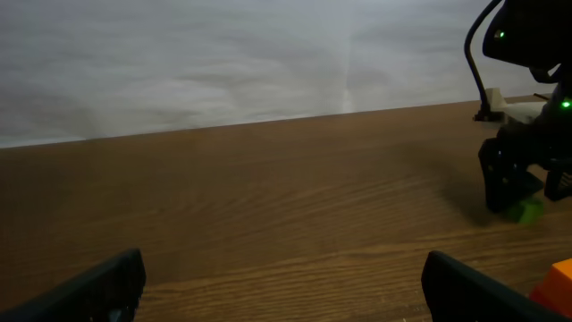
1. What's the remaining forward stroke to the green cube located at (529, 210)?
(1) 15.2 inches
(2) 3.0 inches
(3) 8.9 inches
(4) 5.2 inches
3
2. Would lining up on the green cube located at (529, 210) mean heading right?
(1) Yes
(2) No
1
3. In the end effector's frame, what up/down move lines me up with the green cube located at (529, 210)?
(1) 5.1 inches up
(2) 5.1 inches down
2
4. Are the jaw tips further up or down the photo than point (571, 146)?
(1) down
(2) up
1
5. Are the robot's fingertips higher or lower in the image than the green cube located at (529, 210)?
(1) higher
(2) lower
2
